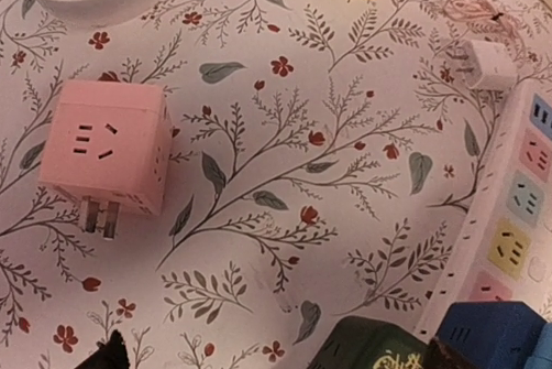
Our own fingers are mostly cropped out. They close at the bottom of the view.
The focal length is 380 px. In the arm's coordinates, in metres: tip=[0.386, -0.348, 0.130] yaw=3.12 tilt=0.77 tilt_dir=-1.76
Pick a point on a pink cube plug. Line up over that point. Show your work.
Pink cube plug: pixel (108, 145)
Going straight down, the gripper lands at: (244, 328)
Offset right in the image ≈ -0.073 m
Offset up in the image ≈ 0.087 m
Image right, in the arm's axes = (cos(yaw), sin(yaw)) = (cos(3.12), sin(3.12)) = (-1.000, 0.022)
Image up, in the arm's axes = (-sin(yaw), cos(yaw)) = (-0.022, -1.000)
Move = offset right × image right + offset up × image up = -0.073 × (-1.000, 0.022) + 0.087 × (-0.022, -1.000) = (0.071, -0.089) m
New position = tip + move = (0.386, -0.348) + (0.071, -0.089) = (0.457, -0.437) m
Length of the move = √(0.071² + (-0.089)²) = 0.114 m
Lined up to begin with (within 0.02 m)? 0.114 ≥ 0.02, so no
